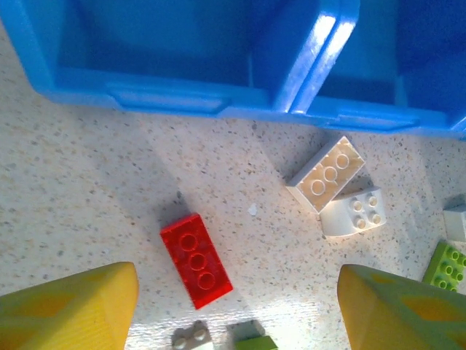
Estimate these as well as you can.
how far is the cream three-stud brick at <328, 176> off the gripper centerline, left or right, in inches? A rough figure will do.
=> 3 inches right.
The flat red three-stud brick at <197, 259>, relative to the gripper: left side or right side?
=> The flat red three-stud brick at <197, 259>? left.
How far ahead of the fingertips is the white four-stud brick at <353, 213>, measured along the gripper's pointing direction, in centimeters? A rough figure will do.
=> Approx. 14 centimeters.
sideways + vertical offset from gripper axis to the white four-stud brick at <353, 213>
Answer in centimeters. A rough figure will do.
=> Go 10 centimeters right and 7 centimeters down.
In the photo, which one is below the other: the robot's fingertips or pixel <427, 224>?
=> In the photo, the robot's fingertips are below pixel <427, 224>.
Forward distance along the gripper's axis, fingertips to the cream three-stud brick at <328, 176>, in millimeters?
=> About 144 millimeters, forward only.
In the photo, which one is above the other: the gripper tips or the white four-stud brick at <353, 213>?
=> The white four-stud brick at <353, 213> appears above the gripper tips in the photo.
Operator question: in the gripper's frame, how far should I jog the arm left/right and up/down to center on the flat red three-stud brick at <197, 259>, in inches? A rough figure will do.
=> It's 1 inch left and 3 inches down.
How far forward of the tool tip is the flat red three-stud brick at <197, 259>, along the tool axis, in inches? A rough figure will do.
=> Still 4 inches.
